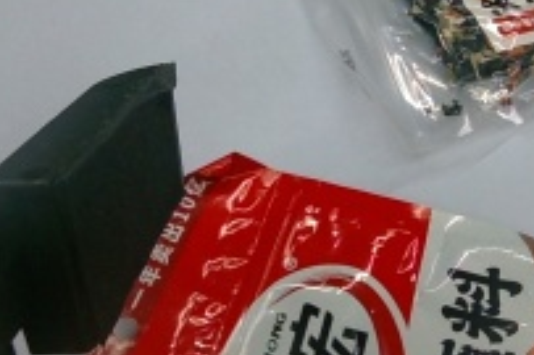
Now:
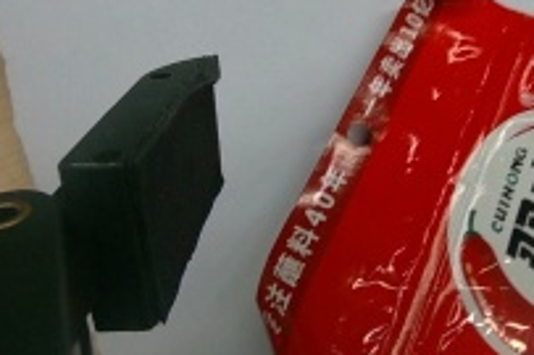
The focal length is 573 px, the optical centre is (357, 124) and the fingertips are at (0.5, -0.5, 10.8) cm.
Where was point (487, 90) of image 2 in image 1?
[255, 259]
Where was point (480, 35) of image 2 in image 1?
[251, 205]
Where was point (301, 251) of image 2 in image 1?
out of view
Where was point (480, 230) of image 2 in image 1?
out of view
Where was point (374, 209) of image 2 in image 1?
out of view
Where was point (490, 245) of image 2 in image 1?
out of view
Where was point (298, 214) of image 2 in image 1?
out of view
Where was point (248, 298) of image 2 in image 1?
out of view
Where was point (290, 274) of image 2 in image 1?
out of view
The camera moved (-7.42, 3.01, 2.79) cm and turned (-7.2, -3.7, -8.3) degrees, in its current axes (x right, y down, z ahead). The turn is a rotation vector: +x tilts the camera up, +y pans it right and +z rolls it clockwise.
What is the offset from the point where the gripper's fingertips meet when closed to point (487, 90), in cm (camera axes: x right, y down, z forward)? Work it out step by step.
In image 1: (255, 259)
Lens distortion: small
With the camera's turn undone = (255, 259) rotated by (7.2, 3.7, 8.3) degrees = (282, 171)
Parallax in x = 282 - 487 = -205 px
Pixels from centre = 282 - 357 = -75 px
Depth = (focal length × move right - pixels from centre × move ahead) / parallax = (573 × (-7.42) - (-75) × 2.79) / (-205) = (-4251.66 - (-209.25)) / (-205) = -4042.41 / (-205) = 19.7 cm
Right of the camera = (x - centre x) × depth / focal length = (487 - 357) × 19.7 / 573 = 4.5 cm
Down from the camera = (y - centre y) × depth / focal length = (90 - 124) × 19.7 / 573 = -1.2 cm
From the fingertips = (right, down, depth) - fingertips = (4.5, -1.2, 19.7) - (0.5, -0.5, 10.8) = (4.0, -0.7, 8.9) cm
Is that point where the fingertips would close? no
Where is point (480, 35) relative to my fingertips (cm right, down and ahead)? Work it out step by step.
In image 1: (251, 205)
Lens distortion: small
With the camera's turn undone = (251, 205) rotated by (7.2, 3.7, 8.3) degrees = (284, 119)
Parallax in x = 284 - 480 = -196 px
Pixels from centre = 284 - 357 = -73 px
Depth = (focal length × move right - pixels from centre × move ahead) / parallax = (573 × (-7.42) - (-73) × 2.79) / (-196) = (-4251.66 - (-203.67)) / (-196) = -4047.99 / (-196) = 20.7 cm
Right of the camera = (x - centre x) × depth / focal length = (480 - 357) × 20.7 / 573 = 4.4 cm
Down from the camera = (y - centre y) × depth / focal length = (35 - 124) × 20.7 / 573 = -3.2 cm
From the fingertips = (right, down, depth) - fingertips = (4.4, -3.2, 20.7) - (0.5, -0.5, 10.8) = (3.9, -2.7, 9.9) cm
Is that point where the fingertips would close? no
